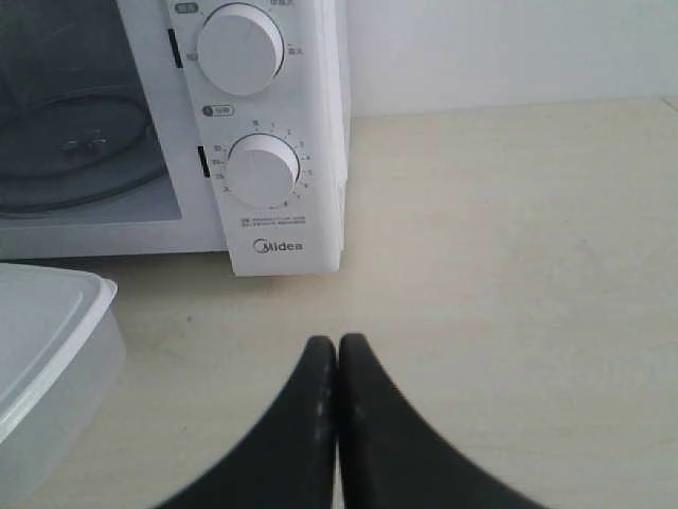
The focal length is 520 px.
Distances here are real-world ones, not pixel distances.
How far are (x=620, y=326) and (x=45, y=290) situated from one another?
35.8 centimetres

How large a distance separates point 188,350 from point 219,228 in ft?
0.312

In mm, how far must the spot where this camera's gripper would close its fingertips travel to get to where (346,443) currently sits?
26

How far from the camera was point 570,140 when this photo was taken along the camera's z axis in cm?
55.7

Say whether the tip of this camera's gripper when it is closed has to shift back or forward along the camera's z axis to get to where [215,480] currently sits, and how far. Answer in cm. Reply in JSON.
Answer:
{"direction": "back", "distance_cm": 5.6}

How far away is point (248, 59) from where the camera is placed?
0.278m

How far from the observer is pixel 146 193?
44.1cm

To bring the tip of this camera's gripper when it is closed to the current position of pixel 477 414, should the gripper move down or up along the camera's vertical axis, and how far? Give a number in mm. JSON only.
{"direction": "down", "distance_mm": 70}

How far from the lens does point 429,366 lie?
324 mm

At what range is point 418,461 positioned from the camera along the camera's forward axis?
6.9 cm

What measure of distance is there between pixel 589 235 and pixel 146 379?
0.345m

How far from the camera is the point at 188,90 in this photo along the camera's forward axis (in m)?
0.335

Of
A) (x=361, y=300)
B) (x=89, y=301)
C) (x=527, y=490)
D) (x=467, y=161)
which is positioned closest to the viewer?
(x=527, y=490)

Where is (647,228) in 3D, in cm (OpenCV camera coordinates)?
(24.7, -0.3, 42.0)

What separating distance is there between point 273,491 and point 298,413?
0.071ft

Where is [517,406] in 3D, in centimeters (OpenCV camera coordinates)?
(10.1, 9.8, 29.5)

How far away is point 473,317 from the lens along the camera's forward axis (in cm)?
35.5

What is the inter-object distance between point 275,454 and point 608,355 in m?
0.306

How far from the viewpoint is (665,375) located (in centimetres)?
30.4

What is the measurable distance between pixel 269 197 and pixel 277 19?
10.6 cm

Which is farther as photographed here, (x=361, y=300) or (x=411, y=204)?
(x=411, y=204)

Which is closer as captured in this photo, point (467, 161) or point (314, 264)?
point (314, 264)

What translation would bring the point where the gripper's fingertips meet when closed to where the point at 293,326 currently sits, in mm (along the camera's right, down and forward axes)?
(-30, 33, 243)

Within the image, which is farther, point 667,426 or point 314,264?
point 314,264

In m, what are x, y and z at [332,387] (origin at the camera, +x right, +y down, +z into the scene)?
(-0.001, 0.028, 0.094)

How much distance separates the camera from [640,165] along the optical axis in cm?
50.2

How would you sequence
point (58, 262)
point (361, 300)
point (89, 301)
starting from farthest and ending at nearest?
1. point (58, 262)
2. point (361, 300)
3. point (89, 301)
